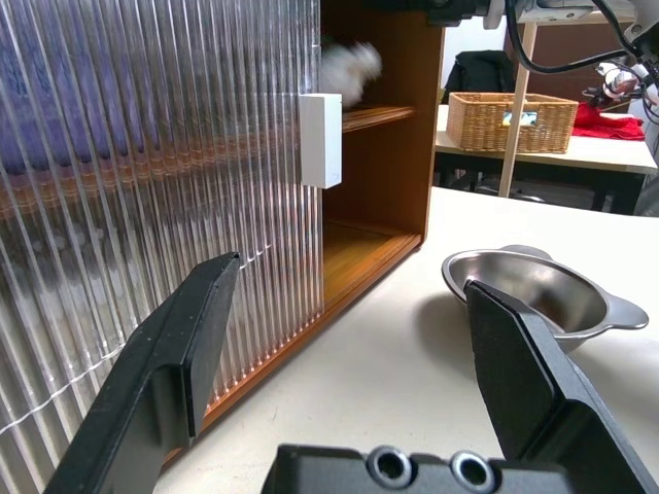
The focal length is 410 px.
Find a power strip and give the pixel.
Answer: I can't answer that: there isn't a power strip in the photo.
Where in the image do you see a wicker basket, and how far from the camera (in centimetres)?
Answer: (x=556, y=132), 86.3 cm
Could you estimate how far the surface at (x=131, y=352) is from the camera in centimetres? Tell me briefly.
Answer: Around 7.0 cm.
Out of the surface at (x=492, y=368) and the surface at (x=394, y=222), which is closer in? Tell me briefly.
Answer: Closer: the surface at (x=492, y=368)
